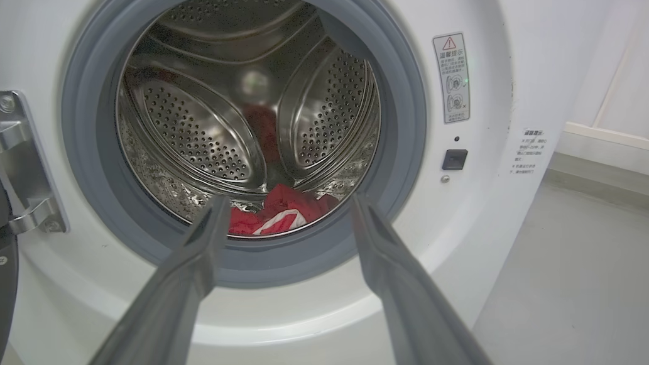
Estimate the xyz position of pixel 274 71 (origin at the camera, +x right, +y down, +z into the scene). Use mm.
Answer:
(-104, -227, 621)

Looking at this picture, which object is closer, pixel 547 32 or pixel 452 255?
pixel 547 32

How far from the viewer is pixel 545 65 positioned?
276 millimetres

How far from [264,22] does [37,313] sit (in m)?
0.556

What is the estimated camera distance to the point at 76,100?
236 millimetres

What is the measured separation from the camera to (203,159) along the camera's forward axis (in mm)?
685

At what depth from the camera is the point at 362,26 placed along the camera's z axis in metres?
0.248

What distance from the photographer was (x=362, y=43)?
292 mm

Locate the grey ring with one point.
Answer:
(84, 154)

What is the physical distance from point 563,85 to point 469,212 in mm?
147

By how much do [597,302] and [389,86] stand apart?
920 millimetres

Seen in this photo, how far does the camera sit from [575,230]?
1113 mm

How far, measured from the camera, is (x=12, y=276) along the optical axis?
9.27 inches

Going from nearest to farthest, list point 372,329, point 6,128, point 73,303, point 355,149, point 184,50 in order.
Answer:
point 6,128 → point 73,303 → point 372,329 → point 184,50 → point 355,149

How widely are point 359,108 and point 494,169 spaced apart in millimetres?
418

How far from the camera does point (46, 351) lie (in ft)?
1.098

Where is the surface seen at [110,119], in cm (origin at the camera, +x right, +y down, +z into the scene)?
(-20.7, -6.1, 27.8)

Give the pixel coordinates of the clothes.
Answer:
(279, 212)

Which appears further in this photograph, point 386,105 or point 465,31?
point 386,105
